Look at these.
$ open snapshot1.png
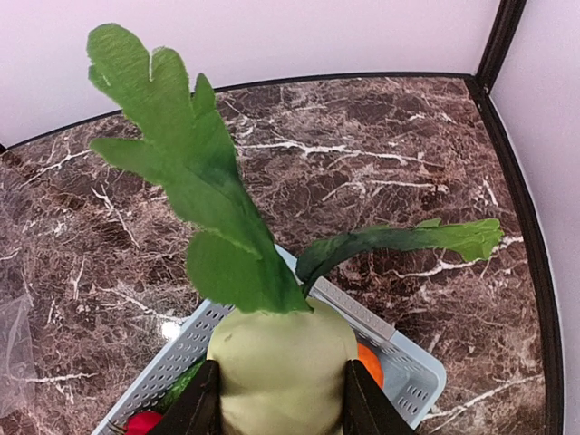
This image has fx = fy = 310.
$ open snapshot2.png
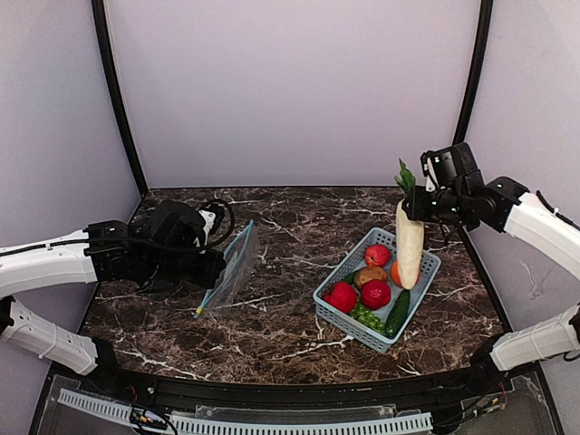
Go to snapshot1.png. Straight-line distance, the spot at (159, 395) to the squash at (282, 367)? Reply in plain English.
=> About 289 mm apart.
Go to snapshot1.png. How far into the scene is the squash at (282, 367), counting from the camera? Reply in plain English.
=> It's 78 mm away.
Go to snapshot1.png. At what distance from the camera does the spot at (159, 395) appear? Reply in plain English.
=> Depth: 284 mm.
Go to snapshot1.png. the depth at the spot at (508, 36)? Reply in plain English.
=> Maybe 353 mm.
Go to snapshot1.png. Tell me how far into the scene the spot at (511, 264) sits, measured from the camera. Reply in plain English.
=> The depth is 307 mm.
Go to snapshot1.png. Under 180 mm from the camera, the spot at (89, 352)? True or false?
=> false
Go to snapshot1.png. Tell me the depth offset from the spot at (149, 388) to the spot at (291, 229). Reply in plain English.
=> by 115 mm
